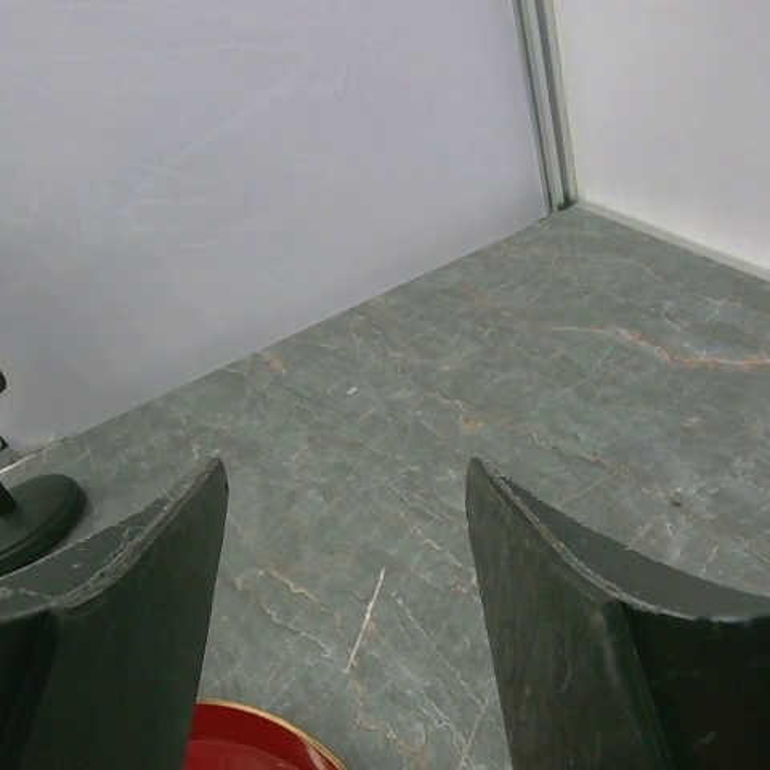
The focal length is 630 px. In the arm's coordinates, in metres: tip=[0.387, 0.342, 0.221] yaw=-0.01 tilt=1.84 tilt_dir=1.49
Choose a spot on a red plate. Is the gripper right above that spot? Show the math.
Red plate: pixel (236, 737)
Where the gripper would land: below the image
Offset right in the image ≈ -0.118 m
Offset up in the image ≈ 0.051 m
Image right, in the arm's axes = (cos(yaw), sin(yaw)) = (cos(-0.01), sin(-0.01)) = (1.000, -0.010)
Image up, in the arm's axes = (-sin(yaw), cos(yaw)) = (0.010, 1.000)
Move = offset right × image right + offset up × image up = -0.118 × (1.000, -0.010) + 0.051 × (0.010, 1.000) = (-0.117, 0.052) m
New position = tip + move = (0.387, 0.342) + (-0.117, 0.052) = (0.270, 0.394) m
Distance to move = √((-0.117)² + 0.052²) = 0.128 m
Lined up (within 0.02 m)? 0.128 ≥ 0.02, so no
